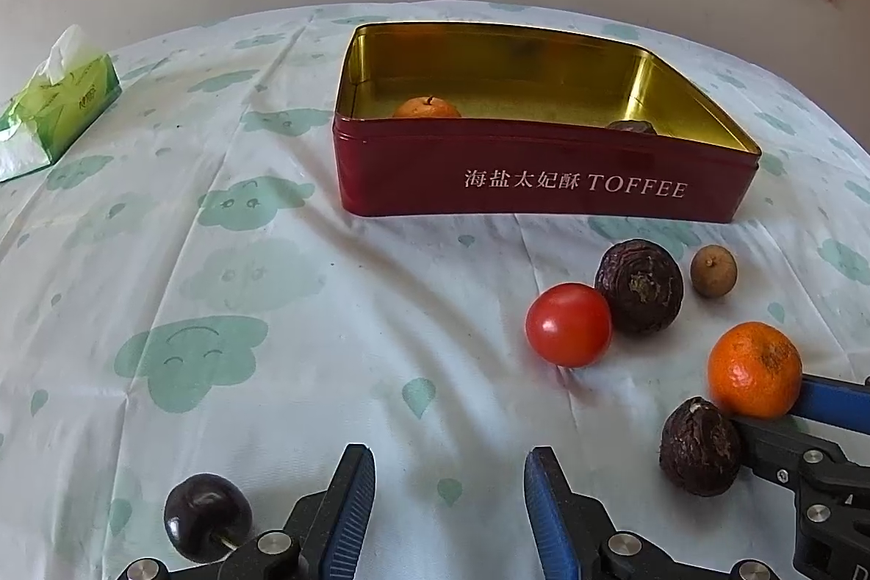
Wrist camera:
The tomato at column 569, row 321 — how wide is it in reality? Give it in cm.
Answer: 3.1 centimetres.
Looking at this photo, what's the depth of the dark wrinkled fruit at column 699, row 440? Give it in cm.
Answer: 12.6 centimetres.
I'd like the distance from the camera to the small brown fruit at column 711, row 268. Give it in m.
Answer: 0.181 metres.
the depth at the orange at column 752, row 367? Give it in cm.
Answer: 13.9 centimetres.
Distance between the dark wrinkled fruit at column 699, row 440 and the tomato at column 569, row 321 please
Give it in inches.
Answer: 2.4 inches.
